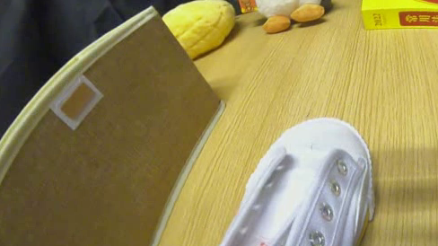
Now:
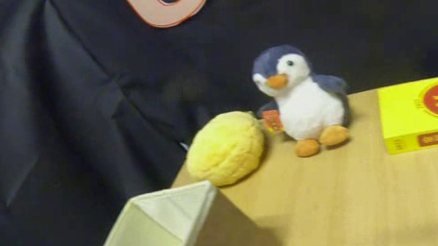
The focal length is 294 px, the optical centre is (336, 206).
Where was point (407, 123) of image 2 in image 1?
[390, 4]
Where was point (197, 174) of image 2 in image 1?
hidden
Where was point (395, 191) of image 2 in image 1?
[365, 57]
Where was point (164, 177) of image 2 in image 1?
hidden
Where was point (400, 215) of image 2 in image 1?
[367, 76]
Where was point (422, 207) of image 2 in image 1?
[394, 71]
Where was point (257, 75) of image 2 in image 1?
out of view
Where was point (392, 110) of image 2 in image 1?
out of view
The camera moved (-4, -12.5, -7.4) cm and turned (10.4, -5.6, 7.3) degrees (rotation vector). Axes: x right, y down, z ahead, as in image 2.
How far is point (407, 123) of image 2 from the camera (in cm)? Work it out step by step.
Same point in image 1: (390, 4)
Lens distortion: too large to triangulate
Depth: about 43.7 cm
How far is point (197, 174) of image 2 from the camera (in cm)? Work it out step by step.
Same point in image 1: hidden, so can't triangulate
Depth: about 52.6 cm
